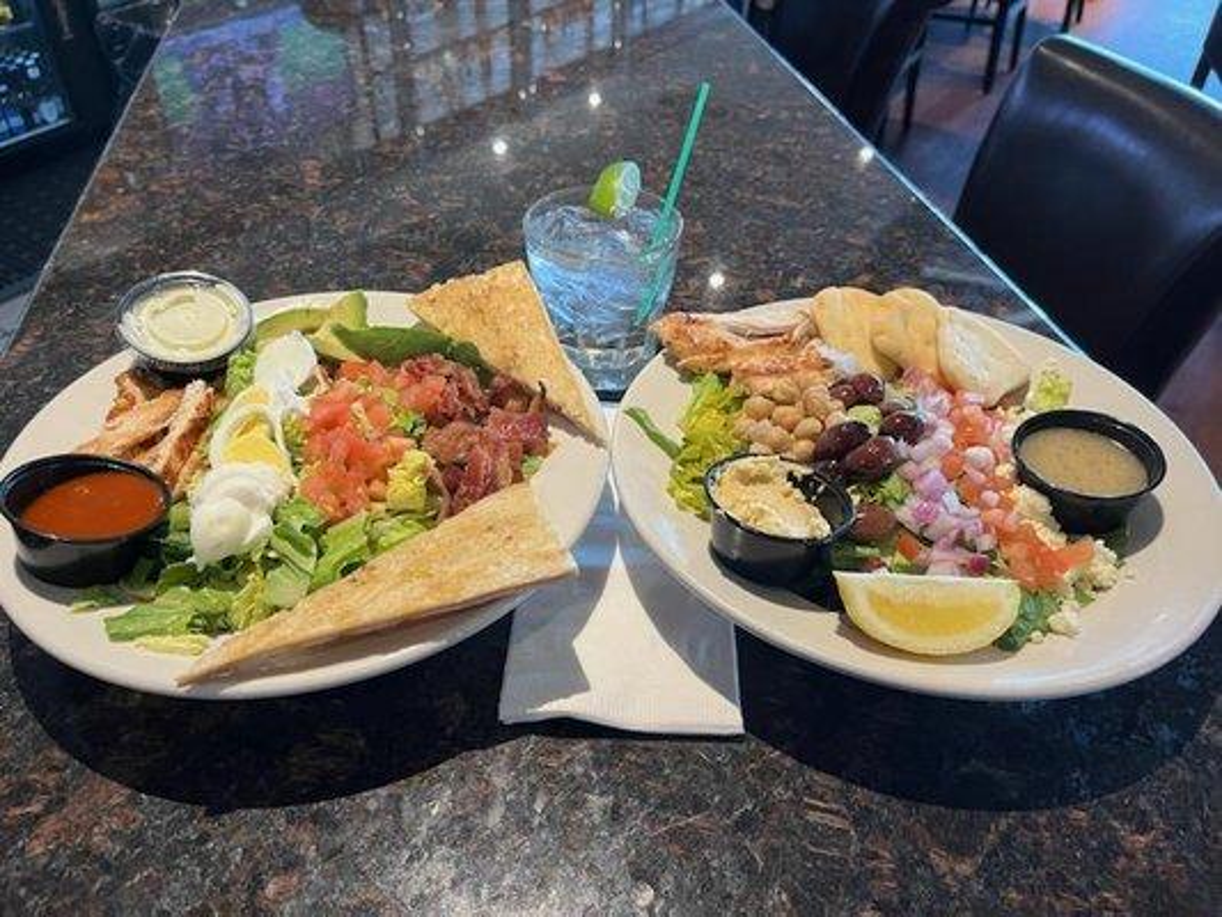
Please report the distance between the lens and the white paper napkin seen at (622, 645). About 65.6 cm
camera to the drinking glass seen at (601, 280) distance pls About 81.4 cm
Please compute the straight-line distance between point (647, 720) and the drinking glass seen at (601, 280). About 27.4 cm
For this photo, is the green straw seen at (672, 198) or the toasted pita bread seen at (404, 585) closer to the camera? The toasted pita bread
